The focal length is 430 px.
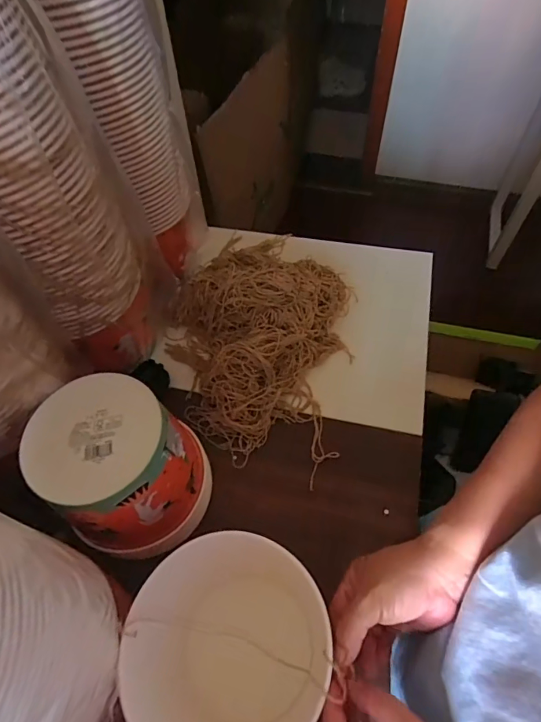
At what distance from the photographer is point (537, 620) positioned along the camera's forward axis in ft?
0.818

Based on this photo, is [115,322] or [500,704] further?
[115,322]

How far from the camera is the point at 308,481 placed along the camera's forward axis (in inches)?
20.80

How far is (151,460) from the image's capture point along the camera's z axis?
0.385m

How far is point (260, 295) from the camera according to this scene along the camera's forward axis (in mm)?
598

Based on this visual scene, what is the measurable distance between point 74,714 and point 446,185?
217.0 cm

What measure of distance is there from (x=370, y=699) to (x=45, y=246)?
1.498 feet

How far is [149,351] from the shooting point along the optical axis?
0.647 meters

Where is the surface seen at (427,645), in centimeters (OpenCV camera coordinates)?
(12.8, 23.1, 34.6)

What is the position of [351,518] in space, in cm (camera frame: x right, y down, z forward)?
(9.7, 18.7, 50.6)

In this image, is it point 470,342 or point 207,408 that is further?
point 470,342

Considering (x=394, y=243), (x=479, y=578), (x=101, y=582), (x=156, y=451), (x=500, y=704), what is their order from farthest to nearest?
(x=394, y=243) > (x=156, y=451) > (x=101, y=582) > (x=479, y=578) > (x=500, y=704)

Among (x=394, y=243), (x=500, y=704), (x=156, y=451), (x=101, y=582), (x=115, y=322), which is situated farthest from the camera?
(x=394, y=243)

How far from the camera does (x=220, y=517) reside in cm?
49.7

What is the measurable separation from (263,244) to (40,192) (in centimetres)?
43.3

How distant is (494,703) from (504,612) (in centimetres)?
5.1

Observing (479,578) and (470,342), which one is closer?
(479,578)

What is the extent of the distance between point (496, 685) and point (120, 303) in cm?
48.1

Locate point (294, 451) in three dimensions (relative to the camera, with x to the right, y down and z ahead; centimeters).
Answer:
(3.1, 11.7, 55.3)

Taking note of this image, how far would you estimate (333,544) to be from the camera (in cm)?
48.8

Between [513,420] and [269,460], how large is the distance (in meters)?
0.293

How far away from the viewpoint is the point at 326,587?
1.513ft

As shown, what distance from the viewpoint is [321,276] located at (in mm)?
667
